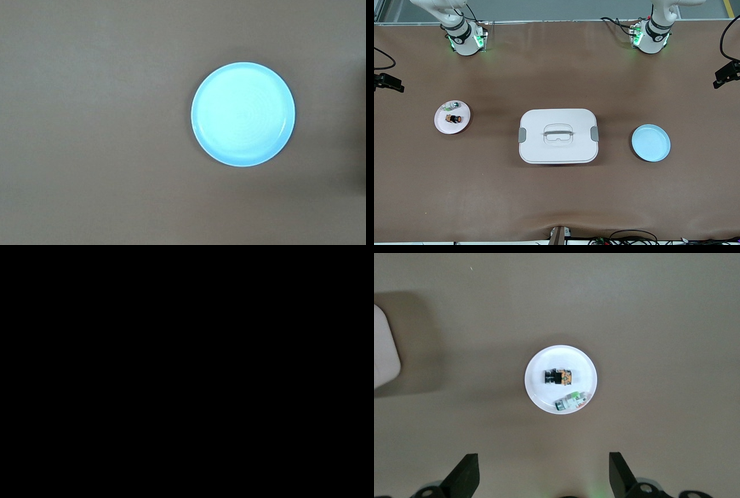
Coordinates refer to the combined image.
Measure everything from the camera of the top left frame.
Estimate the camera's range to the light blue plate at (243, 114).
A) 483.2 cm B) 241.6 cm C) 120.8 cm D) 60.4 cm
D)
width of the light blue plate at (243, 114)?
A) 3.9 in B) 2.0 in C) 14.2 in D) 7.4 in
D)
